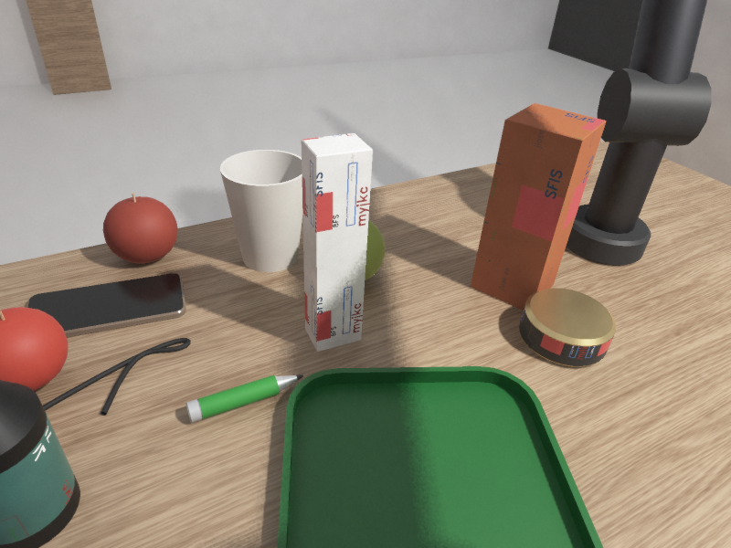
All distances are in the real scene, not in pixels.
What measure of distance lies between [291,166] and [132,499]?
1.195ft

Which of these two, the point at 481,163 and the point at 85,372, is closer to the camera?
the point at 85,372

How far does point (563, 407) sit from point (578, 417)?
15mm

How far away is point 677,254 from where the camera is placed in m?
0.671

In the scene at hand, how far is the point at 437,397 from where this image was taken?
45.3cm

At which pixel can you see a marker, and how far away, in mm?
[238,396], 427 mm

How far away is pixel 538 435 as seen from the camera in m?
0.426

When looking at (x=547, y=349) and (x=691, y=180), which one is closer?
(x=547, y=349)

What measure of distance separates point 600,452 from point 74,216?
6.363 ft

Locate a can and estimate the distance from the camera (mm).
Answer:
[566, 327], 488 mm

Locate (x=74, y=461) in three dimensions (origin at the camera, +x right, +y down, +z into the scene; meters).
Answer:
(-0.215, 0.139, 0.389)

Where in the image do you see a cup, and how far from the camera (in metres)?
(265, 206), 0.534 metres

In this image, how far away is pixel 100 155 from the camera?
7.556 ft

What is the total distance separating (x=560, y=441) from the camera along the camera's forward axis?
0.425 m

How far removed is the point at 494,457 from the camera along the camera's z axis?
407mm

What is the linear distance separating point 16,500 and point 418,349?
328 millimetres

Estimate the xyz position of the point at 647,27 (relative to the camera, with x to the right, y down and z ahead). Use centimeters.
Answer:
(29.0, -25.3, 54.0)

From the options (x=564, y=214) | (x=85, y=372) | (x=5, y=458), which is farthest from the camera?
(x=564, y=214)

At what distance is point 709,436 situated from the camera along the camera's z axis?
0.438 m

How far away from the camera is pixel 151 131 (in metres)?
2.554
